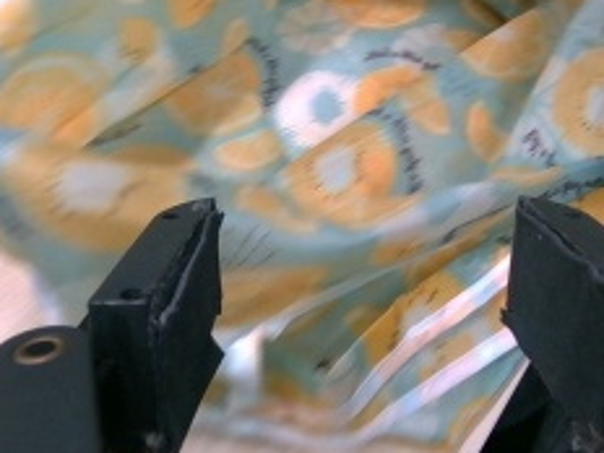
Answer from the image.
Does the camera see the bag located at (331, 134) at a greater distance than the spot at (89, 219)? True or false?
True
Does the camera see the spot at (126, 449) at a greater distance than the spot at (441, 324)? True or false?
False
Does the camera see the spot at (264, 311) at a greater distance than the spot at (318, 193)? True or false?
False
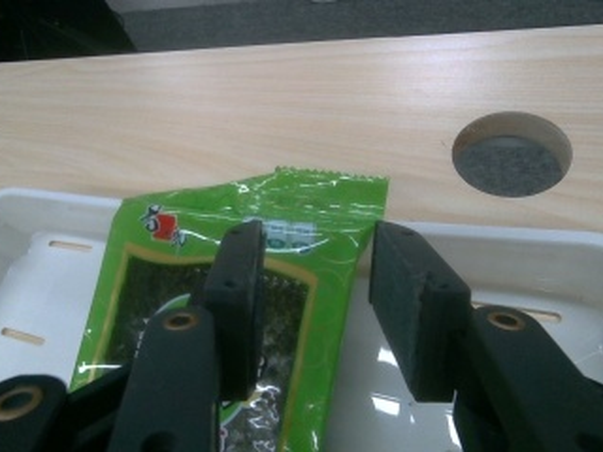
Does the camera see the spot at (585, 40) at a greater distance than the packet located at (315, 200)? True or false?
True
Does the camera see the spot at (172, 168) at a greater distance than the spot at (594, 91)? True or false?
True
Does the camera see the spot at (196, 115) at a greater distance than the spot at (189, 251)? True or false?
True
